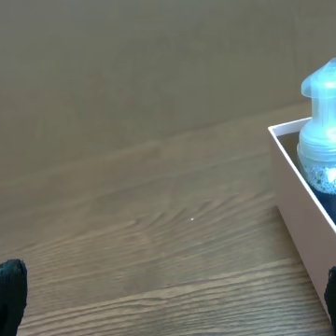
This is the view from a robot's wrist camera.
<question>Along the viewing direction, how far away is the box at column 305, row 224?</question>
<answer>Judging by eye, the box at column 305, row 224 is 24.0 centimetres from the camera.</answer>
<question>left/right distance from the fingertips to the box at column 305, row 224</question>
<answer>Measured sideways from the fingers, the position of the box at column 305, row 224 is 10.0 centimetres to the right.</answer>
